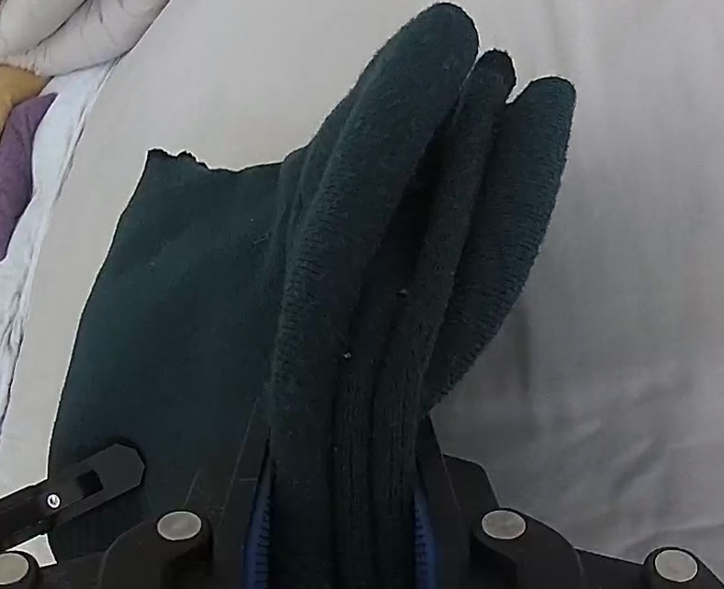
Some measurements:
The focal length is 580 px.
### Looking at this photo, what's the depth of the spot at <635, 513> in m? No need to be exact.
around 0.17 metres

### How far is the spot at <603, 246> from me, looking through this camera in m? No need to be exact.
around 0.21 metres

### Between the spot at <25, 204> and the spot at <634, 528>, which is further from where the shot was taken?
the spot at <25, 204>

